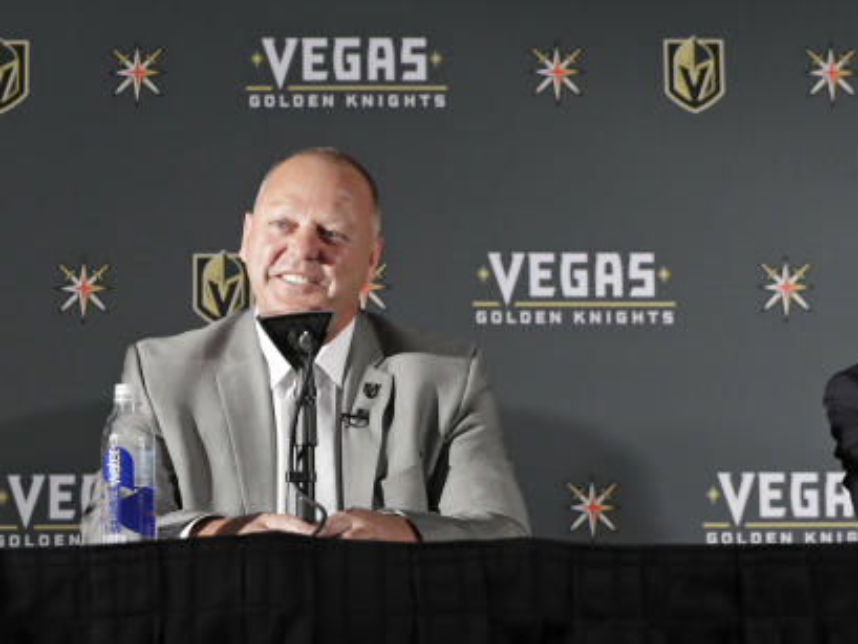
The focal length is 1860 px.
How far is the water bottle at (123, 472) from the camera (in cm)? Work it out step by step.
Edges: (121, 383), (123, 543)
True size across the view ~ 19.7 cm
Size in pixels = sqrt((123 - 121)**2 + (543 - 383)**2) = 160 px
Distance from the camera = focal length * true size / size in pixels = 1860 * 19.7 / 160 = 229.0 cm
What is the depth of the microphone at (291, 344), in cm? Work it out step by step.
Edges: (258, 320), (332, 319)
True size across the view ~ 7.9 cm
Size in pixels = sqrt((332 - 258)**2 + (320 - 319)**2) = 74 px
Distance from the camera = focal length * true size / size in pixels = 1860 * 7.9 / 74 = 198.6 cm
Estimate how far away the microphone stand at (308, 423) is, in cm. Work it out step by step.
Edges: (307, 324), (311, 523)
True size across the view ~ 22.9 cm
Size in pixels = sqrt((311 - 307)**2 + (523 - 324)**2) = 199 px
Distance from the camera = focal length * true size / size in pixels = 1860 * 22.9 / 199 = 214.0 cm
